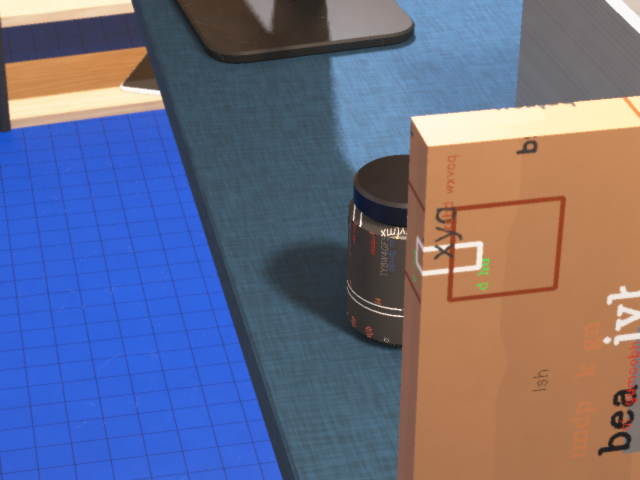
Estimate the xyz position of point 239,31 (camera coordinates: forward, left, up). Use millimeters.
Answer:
(1357, 63, 163)

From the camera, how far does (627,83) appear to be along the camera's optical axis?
99.0cm

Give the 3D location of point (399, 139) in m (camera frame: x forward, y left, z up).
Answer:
(1.223, -0.056, 0.071)

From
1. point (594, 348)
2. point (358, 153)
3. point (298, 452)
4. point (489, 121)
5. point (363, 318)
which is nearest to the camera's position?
point (489, 121)

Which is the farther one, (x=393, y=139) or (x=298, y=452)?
(x=393, y=139)

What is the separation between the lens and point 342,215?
44.47 inches

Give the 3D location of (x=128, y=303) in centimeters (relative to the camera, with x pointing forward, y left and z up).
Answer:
(222.6, 24.5, -8.1)

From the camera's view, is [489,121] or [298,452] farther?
[298,452]

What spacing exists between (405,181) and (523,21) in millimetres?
219

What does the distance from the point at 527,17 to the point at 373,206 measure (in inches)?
9.47

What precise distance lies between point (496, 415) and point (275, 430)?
0.376 meters

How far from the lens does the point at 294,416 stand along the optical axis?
3.086ft

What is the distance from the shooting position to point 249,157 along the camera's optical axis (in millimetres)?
1198

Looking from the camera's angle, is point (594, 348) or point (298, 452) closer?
point (594, 348)

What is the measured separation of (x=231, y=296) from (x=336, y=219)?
10.1 centimetres

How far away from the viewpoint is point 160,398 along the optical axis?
2.049 m

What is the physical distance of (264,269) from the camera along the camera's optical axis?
3.514 feet

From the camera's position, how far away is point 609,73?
1013 mm

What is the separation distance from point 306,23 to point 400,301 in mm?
449

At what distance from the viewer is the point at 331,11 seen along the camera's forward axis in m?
1.392

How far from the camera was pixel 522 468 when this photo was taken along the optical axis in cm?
59.6

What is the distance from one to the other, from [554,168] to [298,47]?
32.01 inches

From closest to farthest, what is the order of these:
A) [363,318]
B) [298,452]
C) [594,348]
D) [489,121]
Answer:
[489,121] < [594,348] < [298,452] < [363,318]
